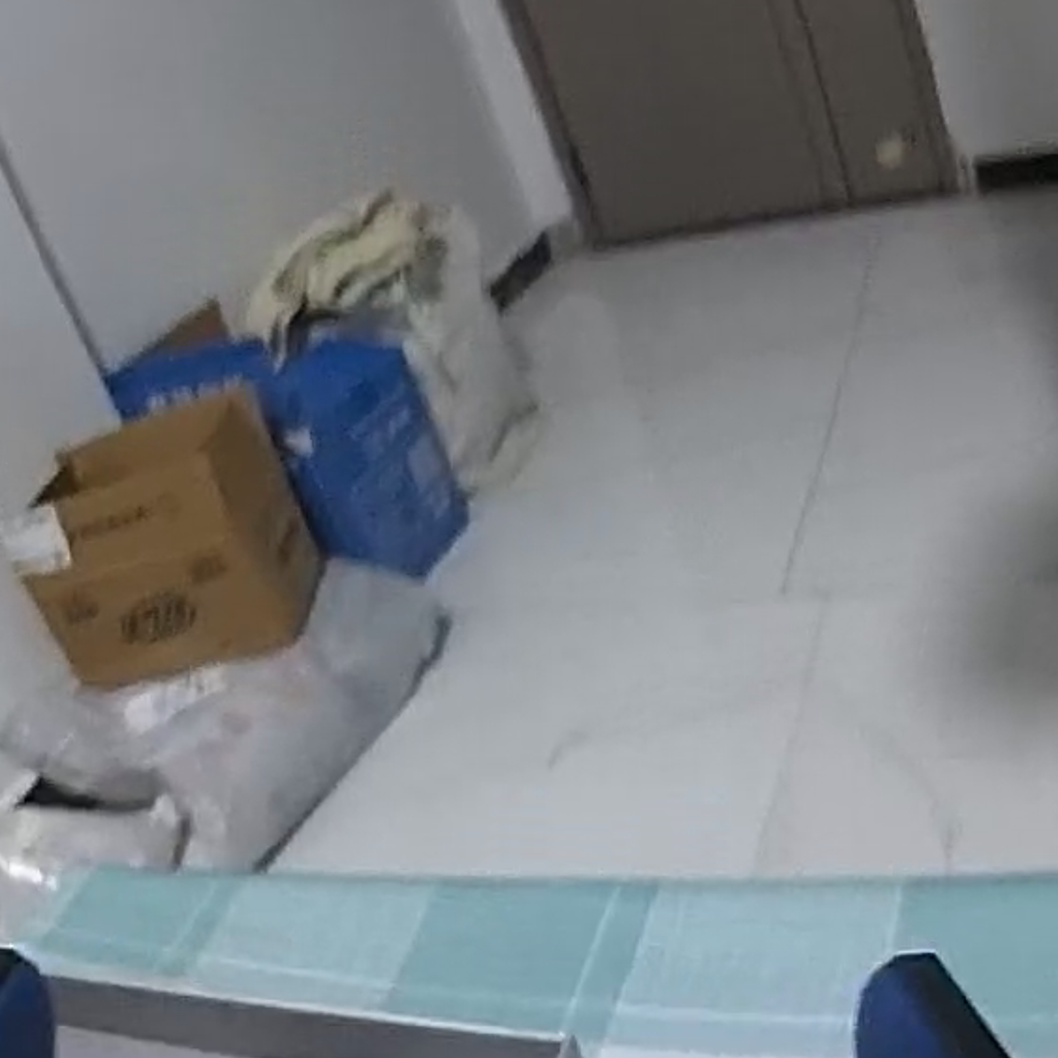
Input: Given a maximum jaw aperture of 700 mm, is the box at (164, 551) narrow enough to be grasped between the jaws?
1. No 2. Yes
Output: 2
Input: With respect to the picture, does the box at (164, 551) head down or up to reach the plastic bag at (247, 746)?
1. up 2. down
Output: 2
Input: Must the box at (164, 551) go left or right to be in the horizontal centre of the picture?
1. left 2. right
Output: 2
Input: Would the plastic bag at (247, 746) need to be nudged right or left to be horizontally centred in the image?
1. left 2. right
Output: 2
